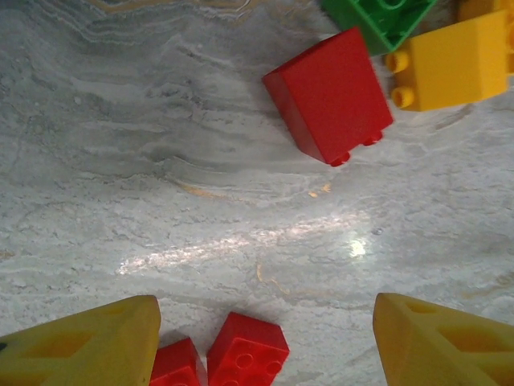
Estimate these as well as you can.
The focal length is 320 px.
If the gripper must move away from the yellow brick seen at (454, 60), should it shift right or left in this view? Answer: Left
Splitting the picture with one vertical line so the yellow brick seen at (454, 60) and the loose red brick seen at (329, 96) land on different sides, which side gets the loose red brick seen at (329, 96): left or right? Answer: Left
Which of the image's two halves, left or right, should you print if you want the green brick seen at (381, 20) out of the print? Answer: Left
